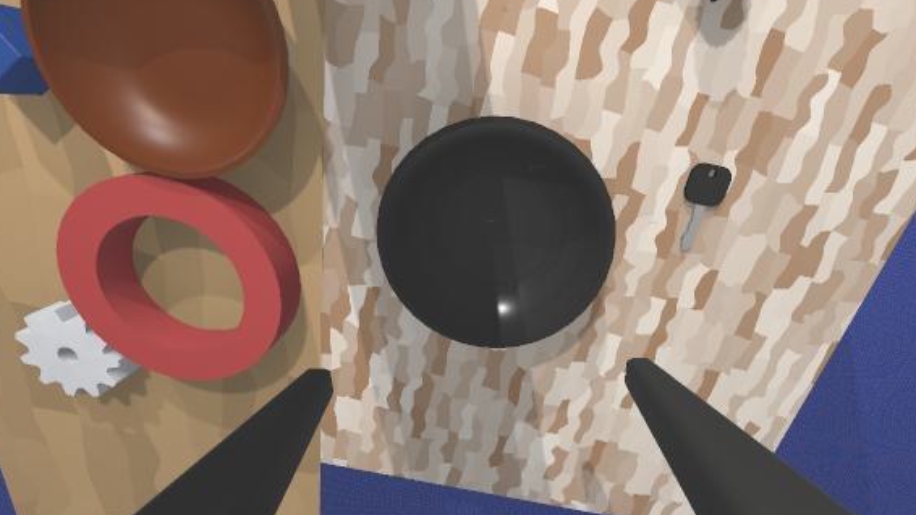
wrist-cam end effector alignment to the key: 116 mm to the right, then 19 mm up
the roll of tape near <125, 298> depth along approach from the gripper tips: 147 mm
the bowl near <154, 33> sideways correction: 148 mm to the left
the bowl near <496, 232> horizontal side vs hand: right
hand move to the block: 200 mm to the left, then 82 mm up, then 132 mm forward
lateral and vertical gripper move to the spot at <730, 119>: 125 mm to the right, then 56 mm up
